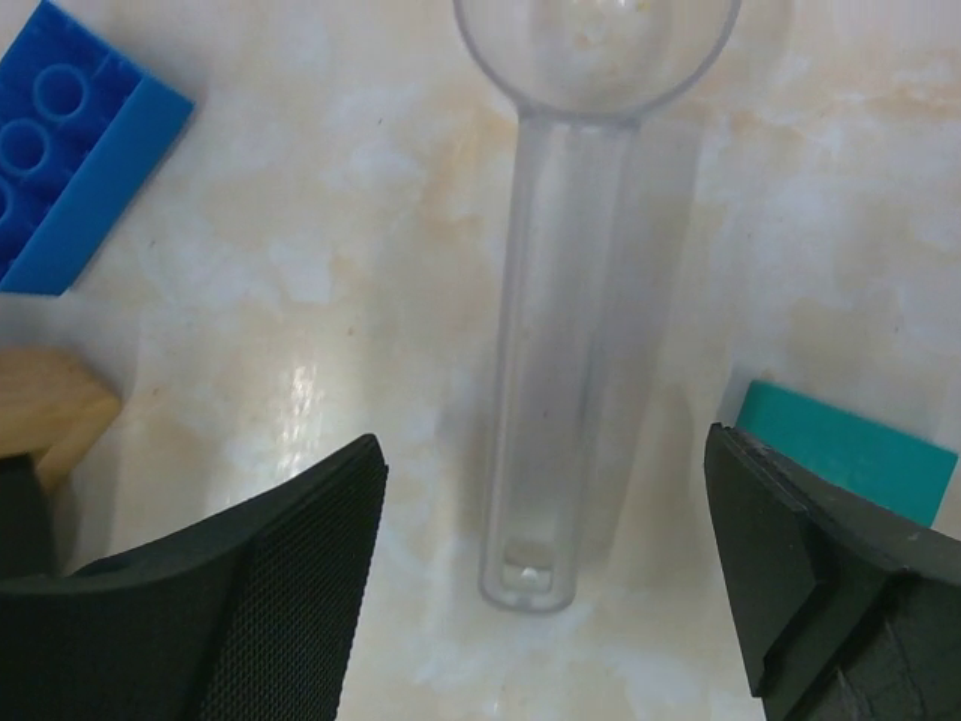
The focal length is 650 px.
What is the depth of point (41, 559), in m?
0.161
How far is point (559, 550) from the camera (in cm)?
17.3
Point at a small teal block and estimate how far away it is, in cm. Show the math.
Position in the image: (871, 458)
Edge pixels: (740, 410), (944, 491)
Span in pixels = sqrt((944 - 740)**2 + (491 - 410)**2) = 219 px
True span ~ 5.2 cm
Depth = focal length * true span / span in pixels = 650 * 5.2 / 219 = 15.4 cm
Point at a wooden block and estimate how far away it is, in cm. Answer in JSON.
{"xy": [0, 404], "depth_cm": 13.9}
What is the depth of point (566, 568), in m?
0.173
